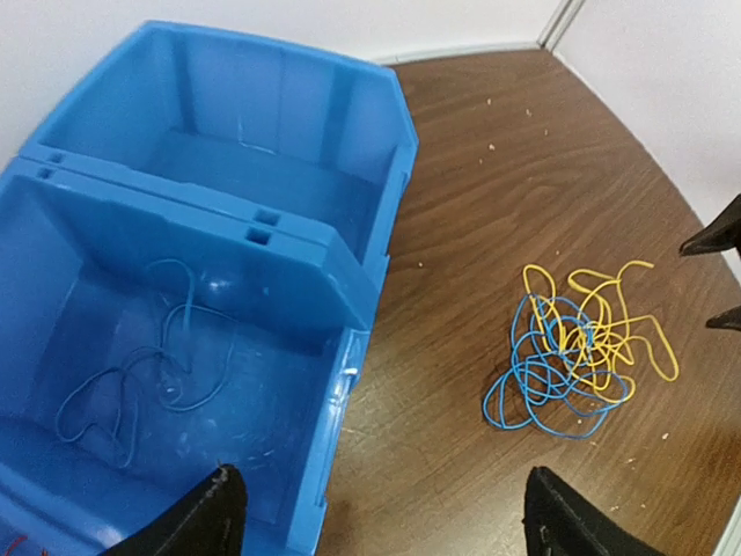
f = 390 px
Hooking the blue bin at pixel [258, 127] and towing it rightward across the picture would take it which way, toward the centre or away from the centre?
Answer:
toward the centre
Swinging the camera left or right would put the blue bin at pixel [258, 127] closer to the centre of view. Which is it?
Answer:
left
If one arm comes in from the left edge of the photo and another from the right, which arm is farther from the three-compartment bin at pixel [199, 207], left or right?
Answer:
right
